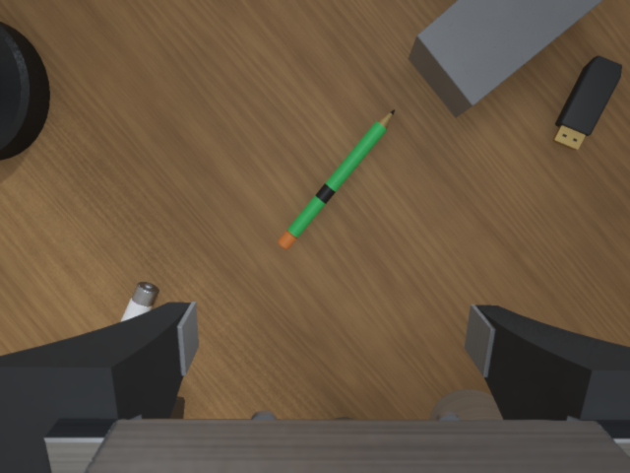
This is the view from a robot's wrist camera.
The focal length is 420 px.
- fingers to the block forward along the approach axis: 95 mm.
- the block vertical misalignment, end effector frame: 98 mm up.
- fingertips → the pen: 126 mm.
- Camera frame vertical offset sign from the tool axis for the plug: Up.
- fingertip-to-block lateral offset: 79 mm to the right.
